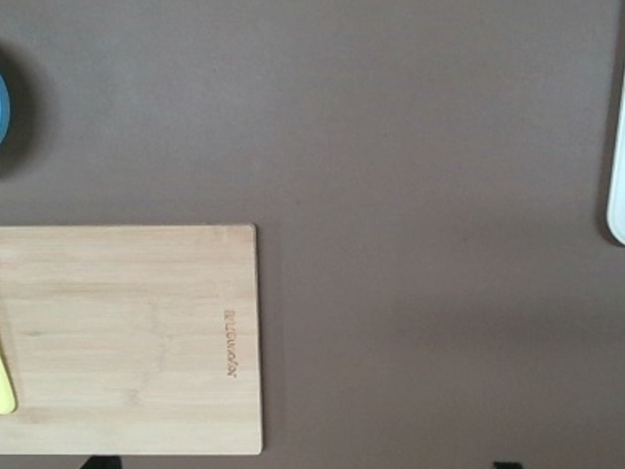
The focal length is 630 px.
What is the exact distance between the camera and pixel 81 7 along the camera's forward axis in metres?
0.595

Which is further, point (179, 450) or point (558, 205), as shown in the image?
point (179, 450)

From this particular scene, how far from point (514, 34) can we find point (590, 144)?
5.02 inches

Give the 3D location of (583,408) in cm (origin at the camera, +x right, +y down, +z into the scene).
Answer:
(28.3, 18.2, 62.8)

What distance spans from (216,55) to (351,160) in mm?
159

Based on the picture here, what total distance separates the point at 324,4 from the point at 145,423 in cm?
44.7

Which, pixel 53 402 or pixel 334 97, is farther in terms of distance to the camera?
pixel 53 402

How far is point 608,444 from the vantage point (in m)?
0.632

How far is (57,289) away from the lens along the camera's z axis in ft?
2.041

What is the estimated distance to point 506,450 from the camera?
0.639m

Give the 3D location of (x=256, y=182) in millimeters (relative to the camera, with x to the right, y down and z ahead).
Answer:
(-53, -49, 610)

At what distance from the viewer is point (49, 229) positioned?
2.015ft

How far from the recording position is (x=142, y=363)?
0.630m

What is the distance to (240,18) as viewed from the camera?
589 millimetres

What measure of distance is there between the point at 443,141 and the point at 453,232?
3.53 inches

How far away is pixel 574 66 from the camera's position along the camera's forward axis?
582 millimetres

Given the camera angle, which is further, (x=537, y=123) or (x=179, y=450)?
(x=179, y=450)

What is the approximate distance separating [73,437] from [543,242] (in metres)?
0.517

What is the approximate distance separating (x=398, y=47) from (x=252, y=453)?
1.407 feet

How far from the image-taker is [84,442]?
2.118 ft

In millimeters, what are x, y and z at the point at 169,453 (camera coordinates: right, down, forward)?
(-147, 227, 643)
